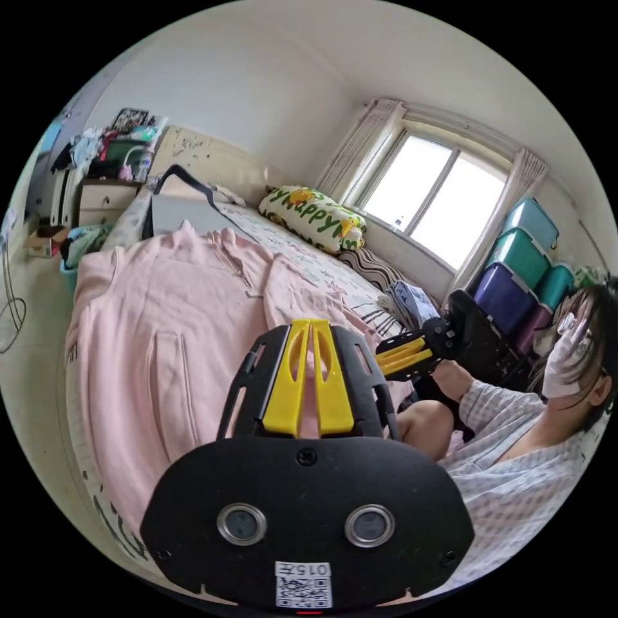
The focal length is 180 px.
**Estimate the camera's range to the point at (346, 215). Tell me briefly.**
Maybe 1.5 m.

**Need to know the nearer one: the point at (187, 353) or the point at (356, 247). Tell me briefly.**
Going with the point at (187, 353).

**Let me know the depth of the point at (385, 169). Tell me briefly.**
About 1.8 m from the camera.

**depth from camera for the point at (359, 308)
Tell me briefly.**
Its depth is about 0.7 m.

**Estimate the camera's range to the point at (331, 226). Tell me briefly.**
It's roughly 1.4 m from the lens.

